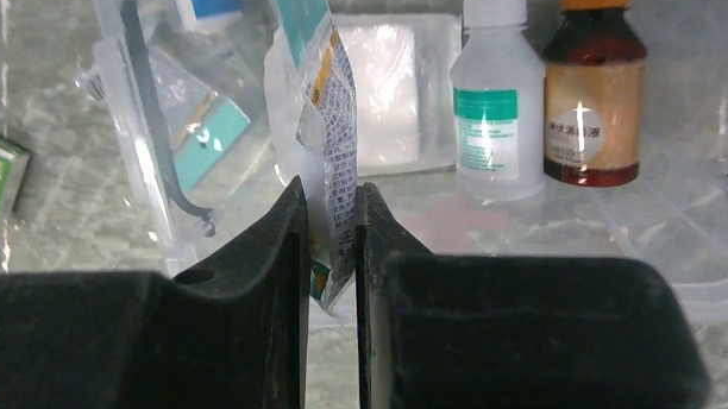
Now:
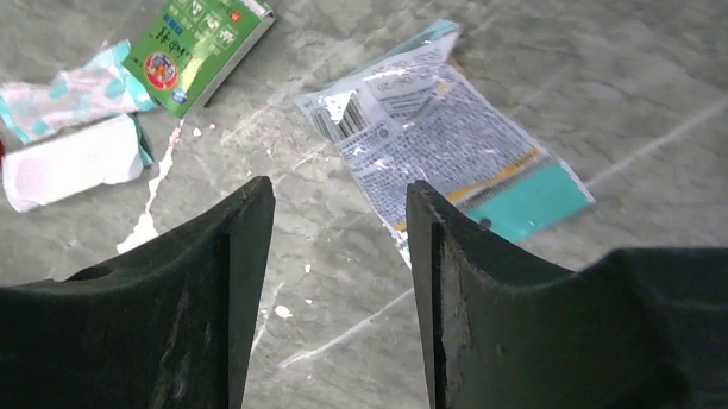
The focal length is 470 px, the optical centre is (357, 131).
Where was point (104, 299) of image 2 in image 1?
on the gripper
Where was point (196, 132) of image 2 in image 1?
[16, 227]
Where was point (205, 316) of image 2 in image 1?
on the gripper
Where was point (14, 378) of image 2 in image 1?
on the gripper
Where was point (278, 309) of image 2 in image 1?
hidden
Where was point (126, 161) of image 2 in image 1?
out of view
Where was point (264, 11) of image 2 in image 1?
[13, 156]
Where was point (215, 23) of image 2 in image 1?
out of view
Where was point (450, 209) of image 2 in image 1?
on the gripper
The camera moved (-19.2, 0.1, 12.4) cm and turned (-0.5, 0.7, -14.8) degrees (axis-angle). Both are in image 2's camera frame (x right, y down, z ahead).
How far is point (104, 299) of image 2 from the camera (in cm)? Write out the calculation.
Same point in image 1: it moves with the camera, so can't triangulate
Depth ~ 5.3 cm
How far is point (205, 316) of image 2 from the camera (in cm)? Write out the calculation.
Same point in image 1: it moves with the camera, so can't triangulate
Depth ~ 8.5 cm
